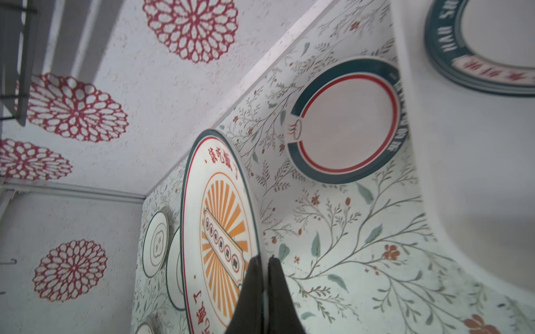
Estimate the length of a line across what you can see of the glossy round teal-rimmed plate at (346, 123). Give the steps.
Physical size ~ 18.1 cm
Edges: (335, 64), (354, 180)
Size in pixels = sqrt((354 - 335)**2 + (180 - 64)**2) = 118 px
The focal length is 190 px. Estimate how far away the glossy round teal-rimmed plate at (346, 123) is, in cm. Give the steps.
Distance from the camera = focal length * physical size / size in pixels = 190 * 18.1 / 118 = 29.1 cm
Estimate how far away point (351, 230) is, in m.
0.246
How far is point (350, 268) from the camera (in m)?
0.236
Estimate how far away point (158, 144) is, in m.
0.619
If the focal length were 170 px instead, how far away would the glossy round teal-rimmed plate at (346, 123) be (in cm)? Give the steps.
Distance from the camera = focal length * physical size / size in pixels = 170 * 18.1 / 118 = 26.1 cm
